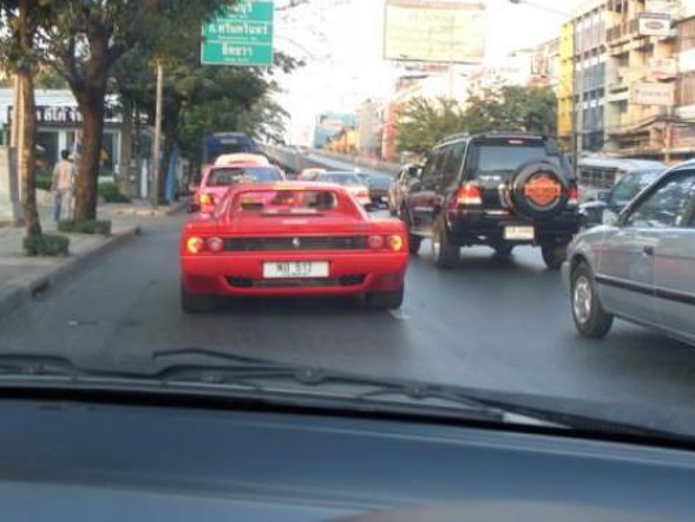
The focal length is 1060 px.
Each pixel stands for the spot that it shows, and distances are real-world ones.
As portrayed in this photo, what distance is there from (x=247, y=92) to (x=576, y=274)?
103 ft

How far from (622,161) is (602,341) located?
3620 centimetres

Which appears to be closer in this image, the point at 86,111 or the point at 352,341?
the point at 352,341

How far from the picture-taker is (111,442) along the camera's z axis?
2148mm

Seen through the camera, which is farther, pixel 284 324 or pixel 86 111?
pixel 86 111

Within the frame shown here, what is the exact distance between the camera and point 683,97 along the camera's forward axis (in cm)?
5372

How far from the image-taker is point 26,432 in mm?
2223

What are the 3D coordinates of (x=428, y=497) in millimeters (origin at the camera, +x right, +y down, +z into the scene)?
(150, 438, 1958)

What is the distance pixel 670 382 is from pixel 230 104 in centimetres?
3483

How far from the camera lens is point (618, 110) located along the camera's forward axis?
63.3 metres

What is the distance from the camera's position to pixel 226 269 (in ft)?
32.5

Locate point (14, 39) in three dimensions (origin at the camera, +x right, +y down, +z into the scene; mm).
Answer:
(-4928, -3278, 15570)

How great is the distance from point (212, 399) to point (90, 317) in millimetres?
8484

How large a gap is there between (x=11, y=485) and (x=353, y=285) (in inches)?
325

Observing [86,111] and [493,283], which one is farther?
[86,111]

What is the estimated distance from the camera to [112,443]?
2.14m

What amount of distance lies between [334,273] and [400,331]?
91cm

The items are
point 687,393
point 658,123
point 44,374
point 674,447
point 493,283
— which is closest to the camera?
point 674,447

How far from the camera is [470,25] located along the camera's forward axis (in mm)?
55533

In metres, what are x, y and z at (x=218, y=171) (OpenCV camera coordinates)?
(-2.83, -1.96, 23.03)

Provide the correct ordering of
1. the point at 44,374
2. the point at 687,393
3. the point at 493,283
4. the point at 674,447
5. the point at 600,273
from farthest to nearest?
1. the point at 493,283
2. the point at 600,273
3. the point at 687,393
4. the point at 44,374
5. the point at 674,447

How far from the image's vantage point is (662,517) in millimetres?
1948

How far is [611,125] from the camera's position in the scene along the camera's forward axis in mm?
62924
